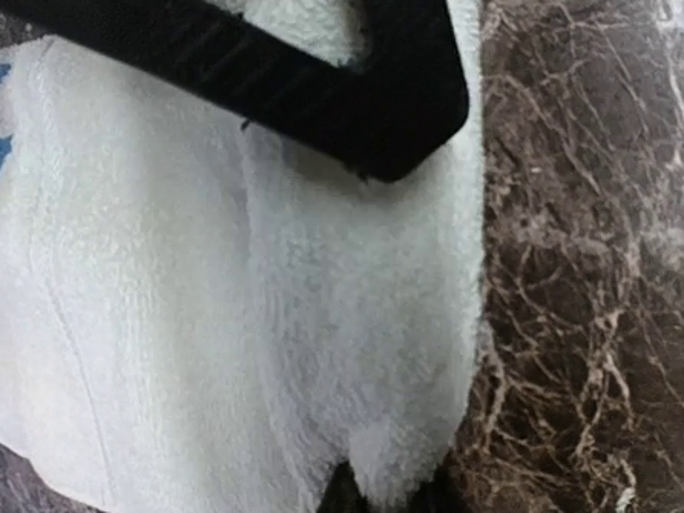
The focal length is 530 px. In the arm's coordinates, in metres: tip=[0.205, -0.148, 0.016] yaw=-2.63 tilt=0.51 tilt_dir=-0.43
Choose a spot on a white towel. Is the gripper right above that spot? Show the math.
White towel: pixel (194, 317)
Spot straight below the gripper: (392, 482)
Gap right in the image ≈ -0.042 m
Gap up in the image ≈ 0.031 m
Image right, in the arm's axes = (cos(yaw), sin(yaw)) = (cos(-2.63), sin(-2.63)) = (-0.872, -0.490)
Image up, in the arm's axes = (-sin(yaw), cos(yaw)) = (0.490, -0.872)
Move = gap right · image right + gap up · image up = -0.042 · (-0.872, -0.490) + 0.031 · (0.490, -0.872) = (0.052, -0.006) m
Target = tip + move = (0.205, -0.148) + (0.052, -0.006) = (0.257, -0.154) m
Length of the move = √(0.052² + (-0.006)²) = 0.052 m
Lined up (within 0.02 m)? 0.052 ≥ 0.02, so no
